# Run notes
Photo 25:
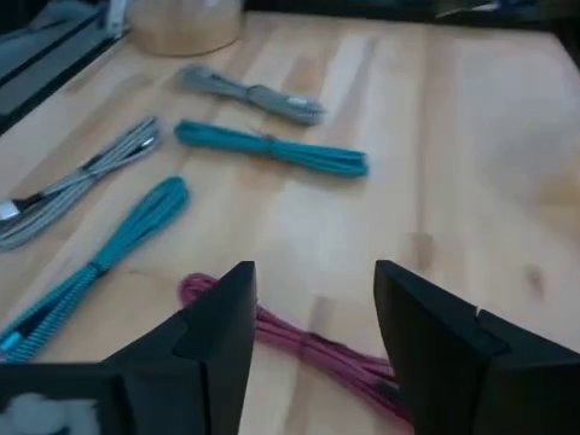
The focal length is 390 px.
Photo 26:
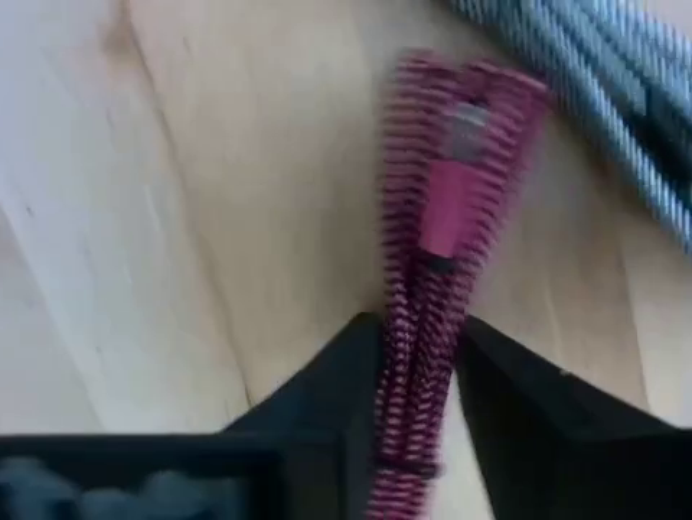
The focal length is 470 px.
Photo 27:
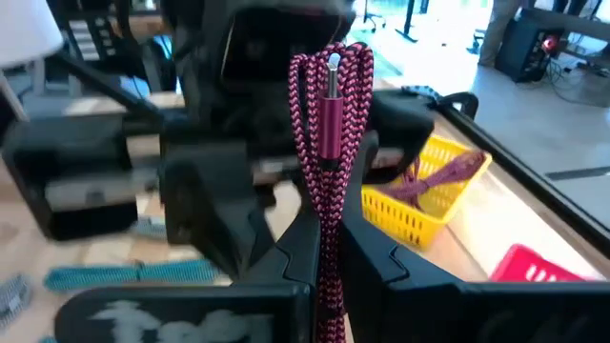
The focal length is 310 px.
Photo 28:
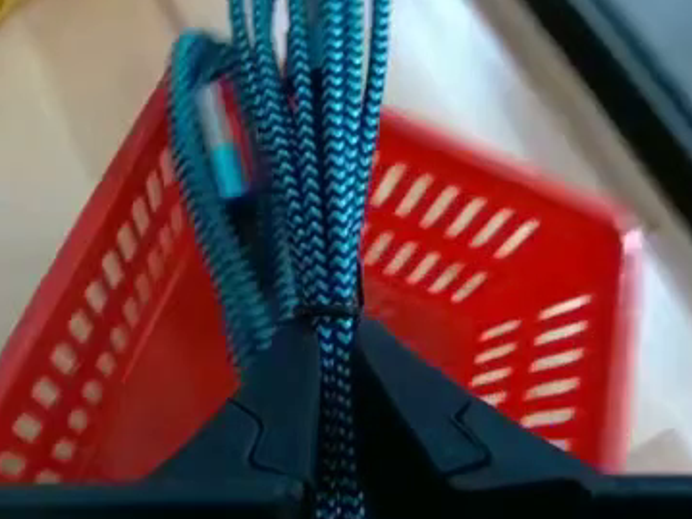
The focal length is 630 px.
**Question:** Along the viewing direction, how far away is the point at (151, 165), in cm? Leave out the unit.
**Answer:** 13.4

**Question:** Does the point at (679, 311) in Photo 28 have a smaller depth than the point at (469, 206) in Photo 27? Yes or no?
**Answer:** Yes.

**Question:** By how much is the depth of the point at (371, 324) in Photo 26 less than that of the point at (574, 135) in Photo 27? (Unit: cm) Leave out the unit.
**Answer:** 198.8

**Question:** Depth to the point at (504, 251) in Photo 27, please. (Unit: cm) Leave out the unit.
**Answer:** 32.2

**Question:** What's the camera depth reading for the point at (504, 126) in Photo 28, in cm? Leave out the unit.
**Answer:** 22.9

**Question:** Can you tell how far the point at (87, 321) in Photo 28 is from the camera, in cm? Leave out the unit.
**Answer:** 13.3

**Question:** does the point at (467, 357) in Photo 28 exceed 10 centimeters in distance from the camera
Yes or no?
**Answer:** Yes.

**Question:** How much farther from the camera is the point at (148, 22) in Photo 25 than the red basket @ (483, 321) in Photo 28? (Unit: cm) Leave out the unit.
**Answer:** 25.8

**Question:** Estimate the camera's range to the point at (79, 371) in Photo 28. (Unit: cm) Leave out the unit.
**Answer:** 13.4

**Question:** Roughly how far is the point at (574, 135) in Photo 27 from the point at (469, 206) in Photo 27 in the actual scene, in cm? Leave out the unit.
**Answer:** 238.5

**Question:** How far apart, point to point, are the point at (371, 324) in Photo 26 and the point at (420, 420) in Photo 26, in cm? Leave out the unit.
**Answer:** 2.2

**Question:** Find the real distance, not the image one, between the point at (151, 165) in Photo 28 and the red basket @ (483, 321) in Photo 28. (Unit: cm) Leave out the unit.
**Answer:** 10.3

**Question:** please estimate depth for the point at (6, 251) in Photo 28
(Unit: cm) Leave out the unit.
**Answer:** 16.2

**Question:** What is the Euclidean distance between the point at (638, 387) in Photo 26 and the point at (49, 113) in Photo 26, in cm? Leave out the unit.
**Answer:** 14.7

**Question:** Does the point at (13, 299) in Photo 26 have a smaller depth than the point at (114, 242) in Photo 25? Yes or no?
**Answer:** Yes.

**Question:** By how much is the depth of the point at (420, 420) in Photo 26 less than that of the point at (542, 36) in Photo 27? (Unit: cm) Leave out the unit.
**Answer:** 253.7

